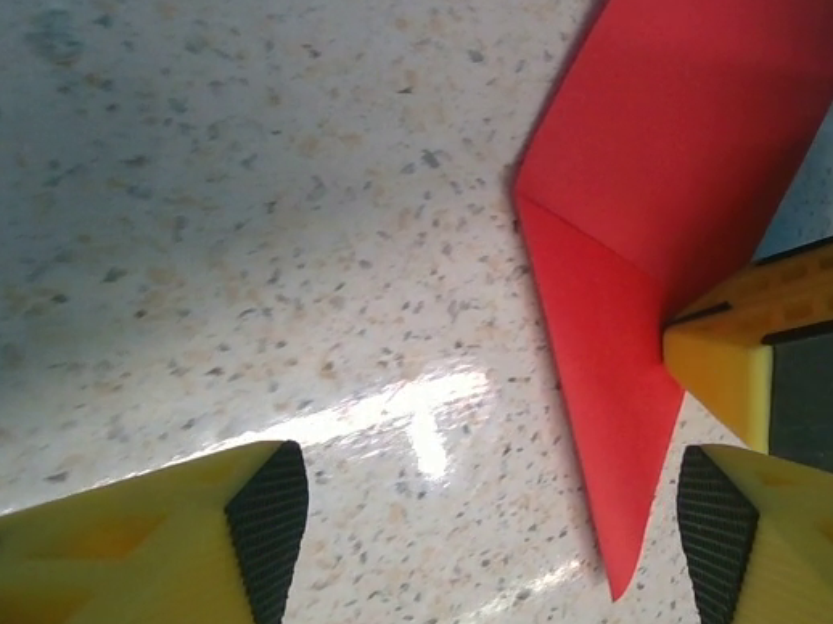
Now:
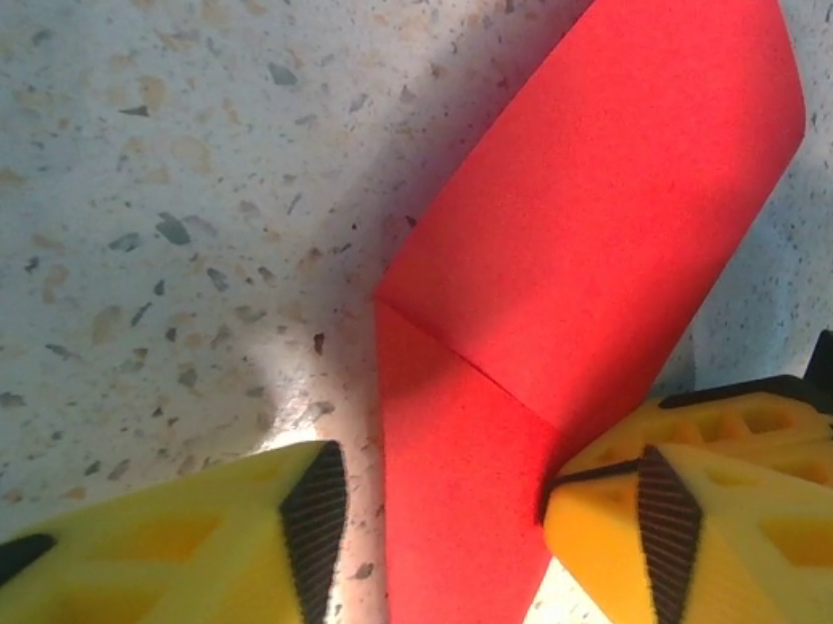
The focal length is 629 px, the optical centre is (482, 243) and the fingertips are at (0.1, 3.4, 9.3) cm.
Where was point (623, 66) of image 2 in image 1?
[674, 1]
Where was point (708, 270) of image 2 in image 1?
[793, 150]
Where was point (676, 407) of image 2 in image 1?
[769, 263]
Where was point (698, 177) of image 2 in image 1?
[764, 76]
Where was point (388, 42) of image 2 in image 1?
[532, 24]
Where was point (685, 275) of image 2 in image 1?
[771, 155]
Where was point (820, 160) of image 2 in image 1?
out of view
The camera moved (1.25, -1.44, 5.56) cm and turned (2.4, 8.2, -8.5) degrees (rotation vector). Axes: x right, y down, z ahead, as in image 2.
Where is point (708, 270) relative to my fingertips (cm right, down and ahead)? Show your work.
In image 1: (793, 150)
Lens distortion: small
Corrected for the turn = (793, 150) rotated by (-2.4, -8.2, 8.5) degrees = (695, 219)
Shift in y = 219 - 270 = -51 px
Pixels from centre = 219 - 243 = -24 px
Depth = (focal length * move down - pixels from centre * move ahead) / shift = (629 * (-1.44) - (-24) * 5.56) / (-51) = (-905.76 - (-133.44)) / (-51) = -772.32 / (-51) = 15.1 cm
Right of the camera = (x - centre x) * depth / focal length = (708 - 482) * 15.1 / 629 = 5.4 cm
Down from the camera = (y - centre y) * depth / focal length = (270 - 243) * 15.1 / 629 = 0.6 cm
Offset = (right, down, depth) - fingertips = (5.4, 0.6, 15.1) - (0.1, 3.4, 9.3) = (5.3, -2.8, 5.8) cm
Would closing now pinch that exact spot? no
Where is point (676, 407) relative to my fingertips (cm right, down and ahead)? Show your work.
In image 1: (769, 263)
Lens distortion: small
Corrected for the turn = (769, 263) rotated by (-2.4, -8.2, 8.5) degrees = (660, 321)
Shift in y = 321 - 407 = -86 px
Pixels from centre = 321 - 243 = 78 px
Depth = (focal length * move down - pixels from centre * move ahead) / shift = (629 * (-1.44) - 78 * 5.56) / (-86) = (-905.76 - 433.68) / (-86) = -1339.44 / (-86) = 15.6 cm
Right of the camera = (x - centre x) * depth / focal length = (676 - 482) * 15.6 / 629 = 4.8 cm
Down from the camera = (y - centre y) * depth / focal length = (407 - 243) * 15.6 / 629 = 4.1 cm
Offset = (right, down, depth) - fingertips = (4.8, 4.1, 15.6) - (0.1, 3.4, 9.3) = (4.7, 0.7, 6.3) cm
Would closing now pinch that exact spot? no
